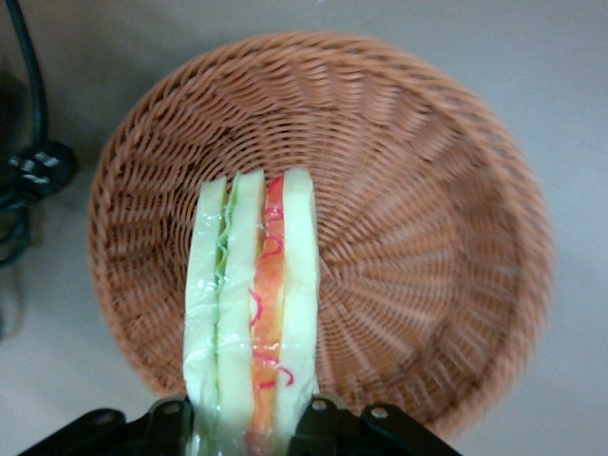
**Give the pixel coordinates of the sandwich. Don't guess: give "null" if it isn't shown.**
(251, 303)

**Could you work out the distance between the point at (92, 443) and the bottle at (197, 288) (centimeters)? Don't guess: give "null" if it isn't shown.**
null

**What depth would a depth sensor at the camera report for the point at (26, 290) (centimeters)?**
33.5 cm

